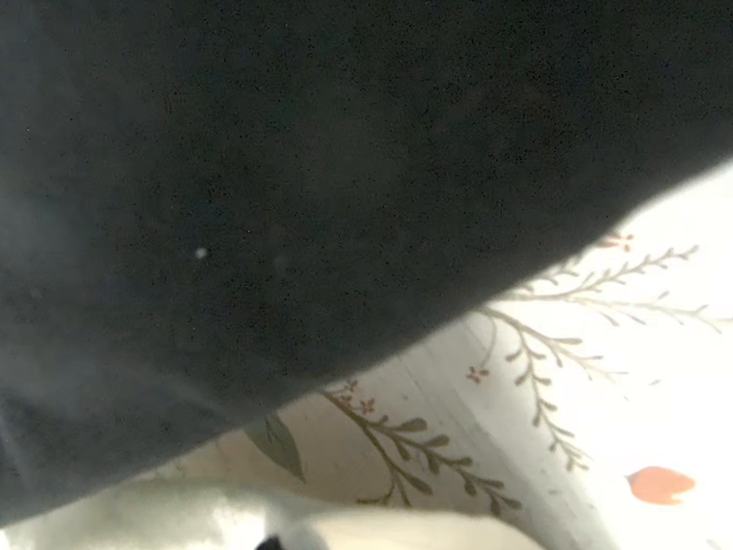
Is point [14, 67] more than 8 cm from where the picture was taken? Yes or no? no
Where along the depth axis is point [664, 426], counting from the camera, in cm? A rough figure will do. ~12 cm
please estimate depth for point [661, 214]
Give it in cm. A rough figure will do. ~12 cm
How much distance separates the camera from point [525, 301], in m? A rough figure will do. ~0.13 m
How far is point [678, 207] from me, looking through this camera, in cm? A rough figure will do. ~11 cm
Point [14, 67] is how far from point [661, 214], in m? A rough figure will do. ~0.11 m
